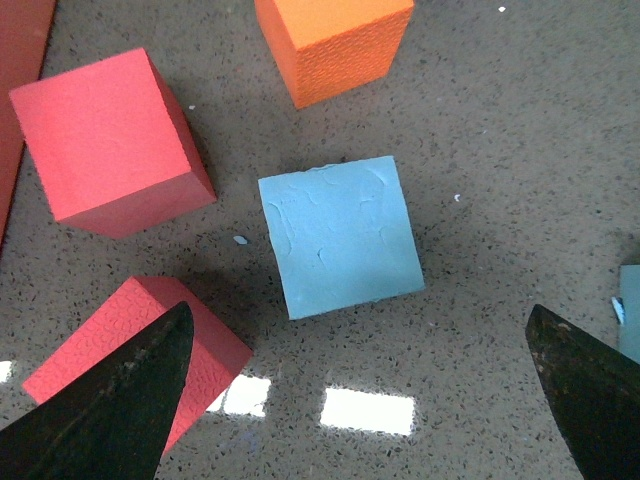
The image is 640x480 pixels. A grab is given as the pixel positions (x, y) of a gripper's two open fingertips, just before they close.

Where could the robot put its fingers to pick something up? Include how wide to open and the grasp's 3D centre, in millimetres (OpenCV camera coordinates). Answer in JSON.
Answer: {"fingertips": [[251, 261], [412, 227]], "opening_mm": 81, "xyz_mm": [7, -1, 195]}

